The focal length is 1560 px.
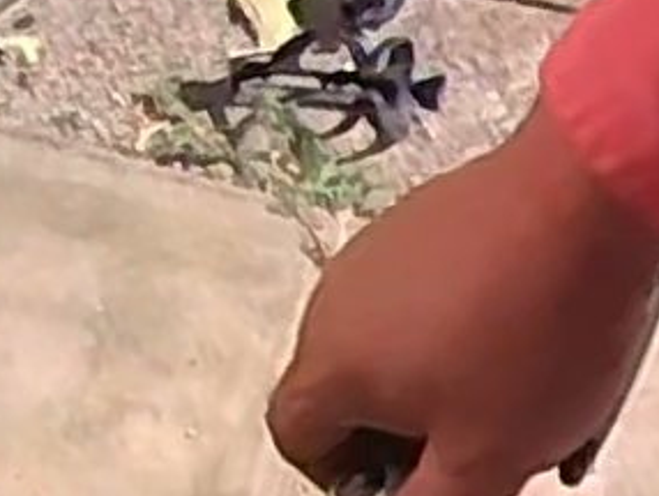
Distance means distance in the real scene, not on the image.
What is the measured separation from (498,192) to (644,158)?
40mm

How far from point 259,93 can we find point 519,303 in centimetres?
68.8

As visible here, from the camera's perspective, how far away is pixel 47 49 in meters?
1.05

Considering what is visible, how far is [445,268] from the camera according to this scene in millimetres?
395

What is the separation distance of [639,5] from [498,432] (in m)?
0.11

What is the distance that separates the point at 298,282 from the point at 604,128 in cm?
57.7

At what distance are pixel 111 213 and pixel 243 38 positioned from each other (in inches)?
7.92

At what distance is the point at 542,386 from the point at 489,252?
35 millimetres

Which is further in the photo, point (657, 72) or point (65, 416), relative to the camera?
point (65, 416)

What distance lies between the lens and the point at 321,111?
1050 mm

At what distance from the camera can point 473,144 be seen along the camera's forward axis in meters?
1.09

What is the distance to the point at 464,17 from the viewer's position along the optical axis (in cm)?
111.2

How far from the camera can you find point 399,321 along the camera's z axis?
1.319ft

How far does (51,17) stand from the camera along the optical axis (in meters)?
1.07

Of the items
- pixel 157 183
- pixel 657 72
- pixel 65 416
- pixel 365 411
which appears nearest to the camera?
pixel 657 72

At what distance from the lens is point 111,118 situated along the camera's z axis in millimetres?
1016

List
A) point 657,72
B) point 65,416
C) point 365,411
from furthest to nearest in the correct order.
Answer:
point 65,416 → point 365,411 → point 657,72

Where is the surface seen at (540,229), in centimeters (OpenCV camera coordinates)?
(5.0, -0.4, 37.8)

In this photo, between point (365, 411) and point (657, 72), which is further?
point (365, 411)

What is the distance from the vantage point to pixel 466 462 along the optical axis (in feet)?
1.33

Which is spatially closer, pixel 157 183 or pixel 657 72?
pixel 657 72

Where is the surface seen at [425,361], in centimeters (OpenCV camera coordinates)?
(2.4, 2.9, 39.8)

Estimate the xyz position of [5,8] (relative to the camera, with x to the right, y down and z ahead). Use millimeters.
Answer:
(-225, -167, 1072)
